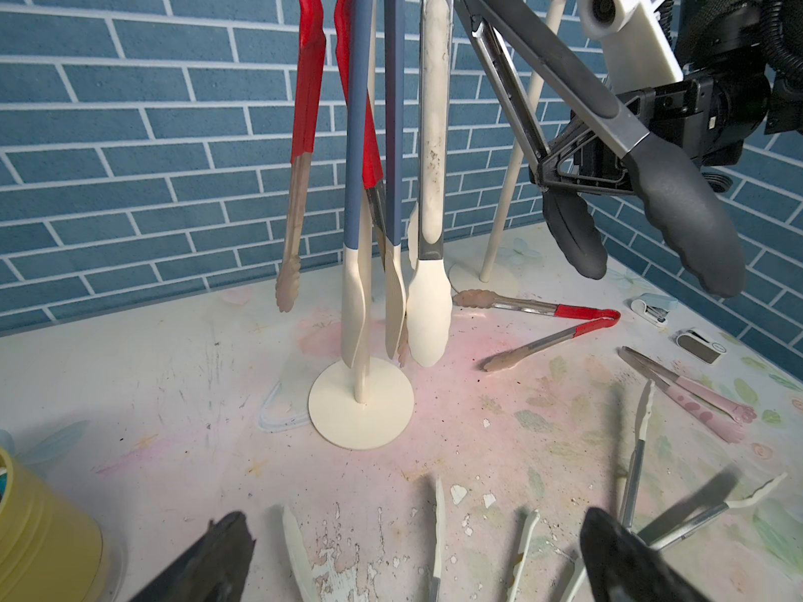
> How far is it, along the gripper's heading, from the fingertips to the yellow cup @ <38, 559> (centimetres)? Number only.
6.9
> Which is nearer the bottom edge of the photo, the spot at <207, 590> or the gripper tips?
the spot at <207, 590>
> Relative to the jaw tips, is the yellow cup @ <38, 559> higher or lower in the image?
lower
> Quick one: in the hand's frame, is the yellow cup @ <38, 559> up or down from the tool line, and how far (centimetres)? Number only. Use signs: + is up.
-14.2
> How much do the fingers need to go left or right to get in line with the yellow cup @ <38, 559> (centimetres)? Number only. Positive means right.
-24.9
